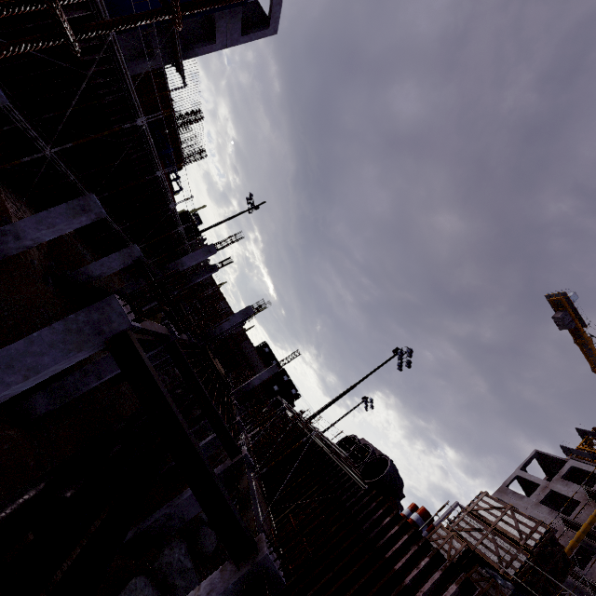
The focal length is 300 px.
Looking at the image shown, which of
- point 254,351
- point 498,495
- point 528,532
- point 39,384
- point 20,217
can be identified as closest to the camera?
point 528,532

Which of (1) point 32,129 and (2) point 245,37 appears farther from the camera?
(2) point 245,37

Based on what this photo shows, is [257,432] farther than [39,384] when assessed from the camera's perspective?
Yes

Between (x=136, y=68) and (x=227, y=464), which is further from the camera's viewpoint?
(x=136, y=68)

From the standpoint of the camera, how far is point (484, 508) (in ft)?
31.0

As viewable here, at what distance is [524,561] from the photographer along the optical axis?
767cm

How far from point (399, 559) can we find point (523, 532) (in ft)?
11.5

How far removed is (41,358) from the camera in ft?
15.2

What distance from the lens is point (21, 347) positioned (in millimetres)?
4602

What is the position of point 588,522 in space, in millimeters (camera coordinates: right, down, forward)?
(25142, 19492, 25828)

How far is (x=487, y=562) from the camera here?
8.09 m

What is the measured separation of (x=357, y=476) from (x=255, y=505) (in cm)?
738

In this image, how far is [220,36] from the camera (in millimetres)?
18828

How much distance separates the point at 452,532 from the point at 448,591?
8.00ft

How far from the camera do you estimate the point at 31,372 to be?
458cm

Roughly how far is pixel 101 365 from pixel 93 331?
5.30 metres

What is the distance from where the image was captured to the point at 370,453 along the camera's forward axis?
15047 millimetres

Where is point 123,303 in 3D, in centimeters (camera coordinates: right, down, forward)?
(-310, 9, 529)

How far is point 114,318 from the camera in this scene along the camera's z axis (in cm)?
497

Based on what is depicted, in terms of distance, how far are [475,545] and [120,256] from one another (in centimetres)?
1720

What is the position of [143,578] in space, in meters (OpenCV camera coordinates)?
(-3.76, 6.84, 7.26)

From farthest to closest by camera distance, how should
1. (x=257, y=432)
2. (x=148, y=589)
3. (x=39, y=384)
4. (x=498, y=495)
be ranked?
(x=498, y=495) → (x=257, y=432) → (x=39, y=384) → (x=148, y=589)

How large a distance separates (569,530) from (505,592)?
32394mm
